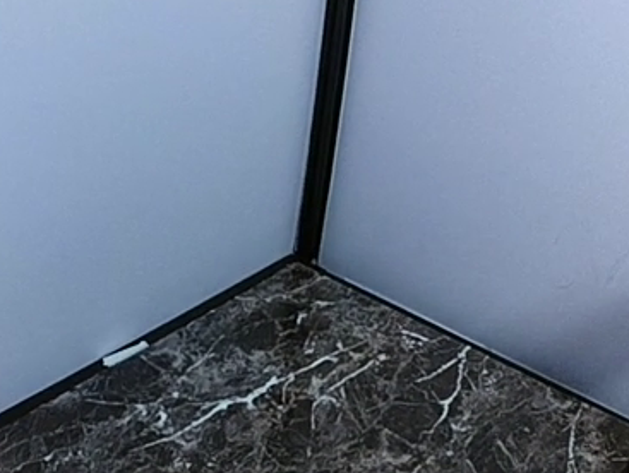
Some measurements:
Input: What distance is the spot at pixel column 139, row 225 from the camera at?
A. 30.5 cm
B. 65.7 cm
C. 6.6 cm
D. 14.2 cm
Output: B
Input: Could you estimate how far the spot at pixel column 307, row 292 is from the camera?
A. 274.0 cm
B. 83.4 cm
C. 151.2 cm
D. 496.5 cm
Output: B
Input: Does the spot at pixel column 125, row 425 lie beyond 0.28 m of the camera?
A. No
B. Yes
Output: B
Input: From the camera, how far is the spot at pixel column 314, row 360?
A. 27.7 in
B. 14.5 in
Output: A
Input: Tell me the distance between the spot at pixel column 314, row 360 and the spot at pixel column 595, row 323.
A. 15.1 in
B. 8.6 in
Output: A
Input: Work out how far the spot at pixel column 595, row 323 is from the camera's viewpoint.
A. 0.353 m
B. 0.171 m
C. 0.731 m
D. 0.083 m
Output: C
